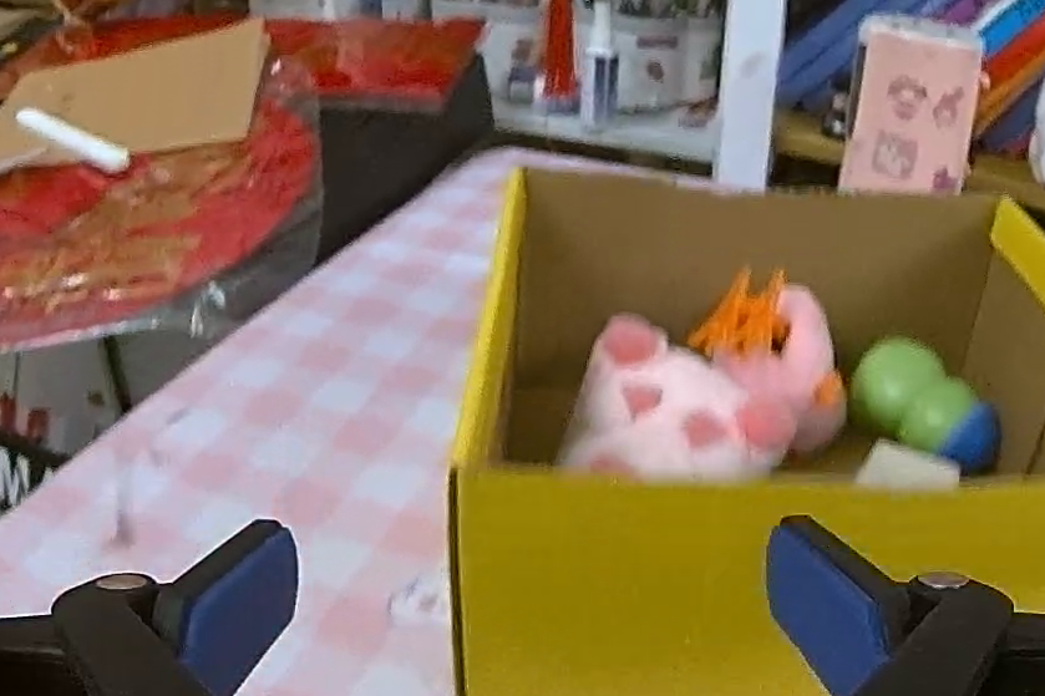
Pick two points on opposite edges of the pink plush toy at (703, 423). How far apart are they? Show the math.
Physical span ≈ 8.0 cm
Edge pixels: (581, 386), (786, 449)
Apparent span = √((786 - 581)² + (449 - 386)²) = 214 px
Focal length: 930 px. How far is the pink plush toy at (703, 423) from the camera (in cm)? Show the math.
Depth = focal length × physical span / apparent span = 930 × 8.0 / 214 = 34.8 cm
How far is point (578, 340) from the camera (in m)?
0.442
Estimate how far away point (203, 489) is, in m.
0.383
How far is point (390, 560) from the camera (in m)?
0.353
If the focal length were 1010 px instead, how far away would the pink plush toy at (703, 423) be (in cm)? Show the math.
Depth = focal length × physical span / apparent span = 1010 × 8.0 / 214 = 37.8 cm
